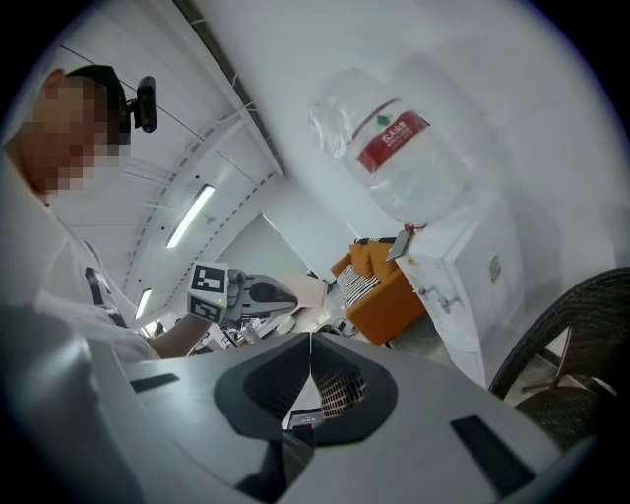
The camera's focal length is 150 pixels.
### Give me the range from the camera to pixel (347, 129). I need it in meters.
0.29 metres

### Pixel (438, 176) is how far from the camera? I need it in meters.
0.24 metres

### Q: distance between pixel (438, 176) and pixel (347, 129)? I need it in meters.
0.24 metres

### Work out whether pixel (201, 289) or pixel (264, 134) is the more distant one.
pixel (264, 134)

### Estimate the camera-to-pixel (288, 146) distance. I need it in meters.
1.67 metres

